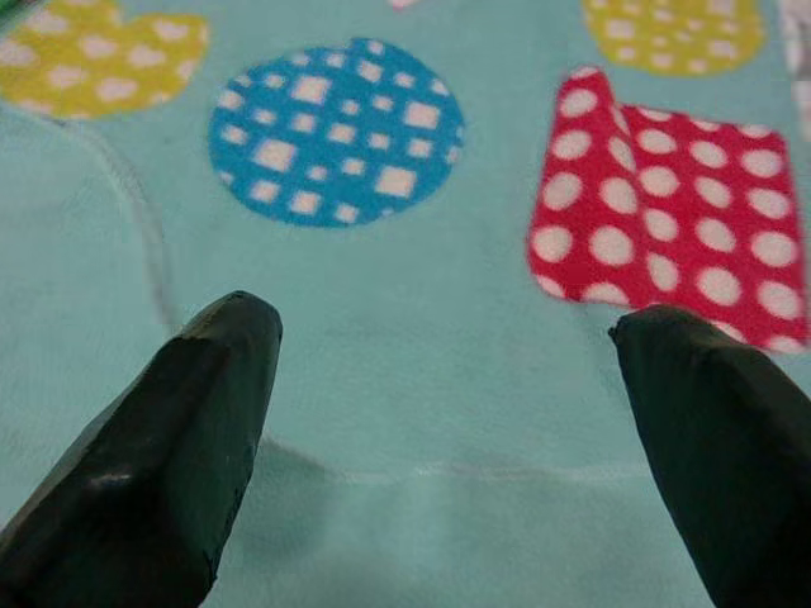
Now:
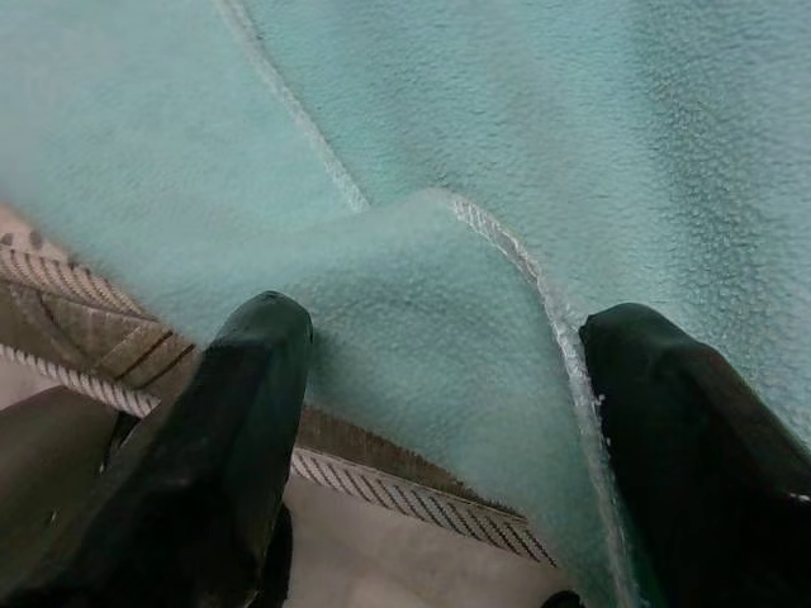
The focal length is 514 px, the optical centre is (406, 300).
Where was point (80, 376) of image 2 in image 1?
out of view
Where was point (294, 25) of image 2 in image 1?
hidden
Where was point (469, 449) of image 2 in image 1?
out of view
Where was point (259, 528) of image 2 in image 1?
on the gripper
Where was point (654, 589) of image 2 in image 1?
on the gripper
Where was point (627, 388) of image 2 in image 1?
on the gripper
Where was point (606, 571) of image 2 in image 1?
out of view
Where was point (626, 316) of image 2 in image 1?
on the gripper
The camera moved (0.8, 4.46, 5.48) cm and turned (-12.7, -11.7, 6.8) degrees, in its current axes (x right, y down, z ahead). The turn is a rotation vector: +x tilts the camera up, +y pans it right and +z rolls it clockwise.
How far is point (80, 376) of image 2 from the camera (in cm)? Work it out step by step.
In image 1: out of view, so can't triangulate
Depth ≈ 19.8 cm
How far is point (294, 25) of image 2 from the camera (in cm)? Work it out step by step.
In image 1: hidden, so can't triangulate
Depth ≈ 13.4 cm
